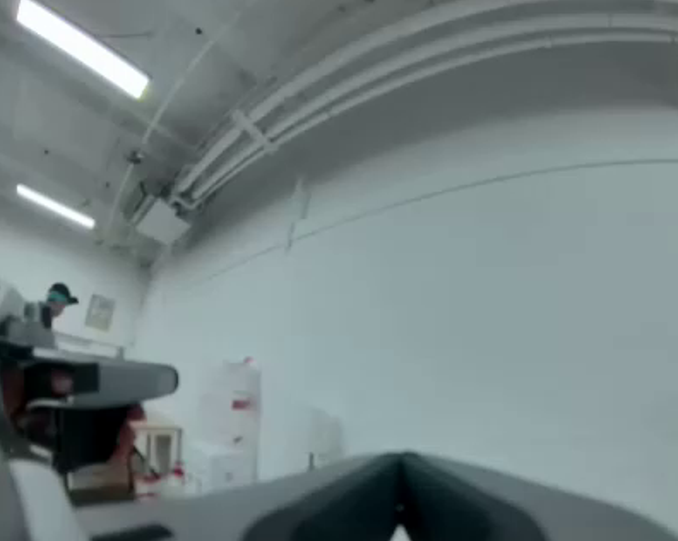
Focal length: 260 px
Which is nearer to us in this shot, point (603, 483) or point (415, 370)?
That's point (603, 483).
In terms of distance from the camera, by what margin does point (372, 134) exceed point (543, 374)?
Close to 133.2 cm.
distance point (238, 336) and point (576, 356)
Around 194.8 cm.
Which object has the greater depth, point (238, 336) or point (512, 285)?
The farther one is point (238, 336).
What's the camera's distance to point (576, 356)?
55.2 cm from the camera.
